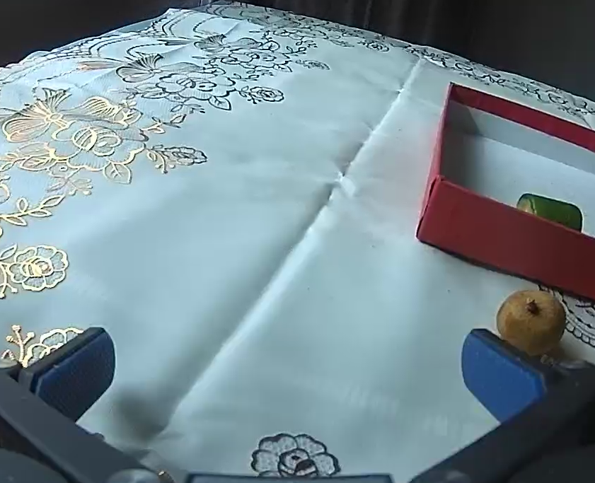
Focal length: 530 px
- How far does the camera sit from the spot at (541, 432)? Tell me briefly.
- Maybe 7.2 cm.
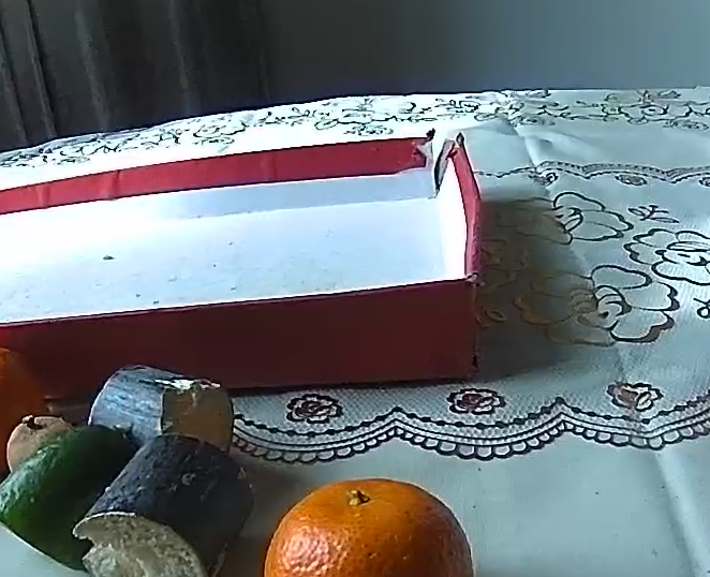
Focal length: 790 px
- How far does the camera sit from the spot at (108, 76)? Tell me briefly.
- Maybe 108.2 cm.
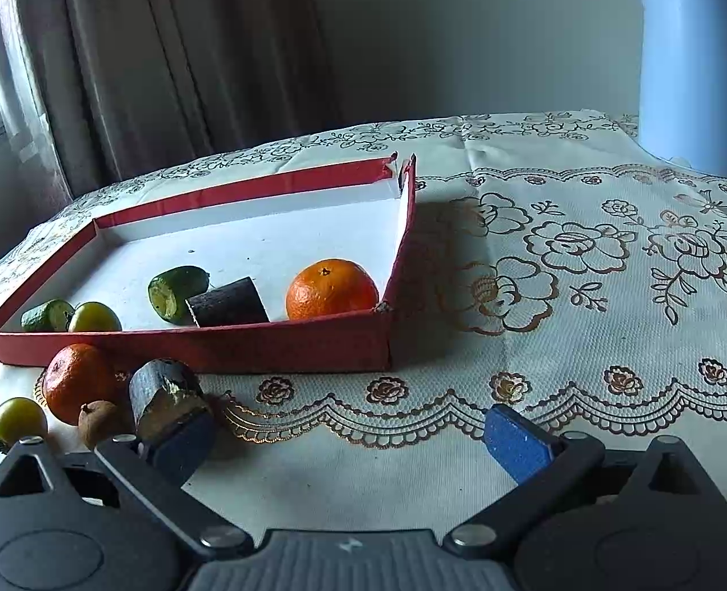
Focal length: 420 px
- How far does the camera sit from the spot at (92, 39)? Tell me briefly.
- Maybe 58.8 cm.
